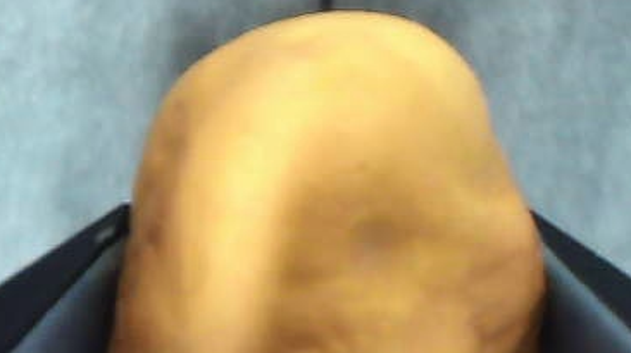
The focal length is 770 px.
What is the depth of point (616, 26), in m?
0.149
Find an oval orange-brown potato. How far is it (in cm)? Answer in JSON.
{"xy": [333, 253], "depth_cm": 8.6}
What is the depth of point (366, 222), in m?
0.088
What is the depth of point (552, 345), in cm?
10.9
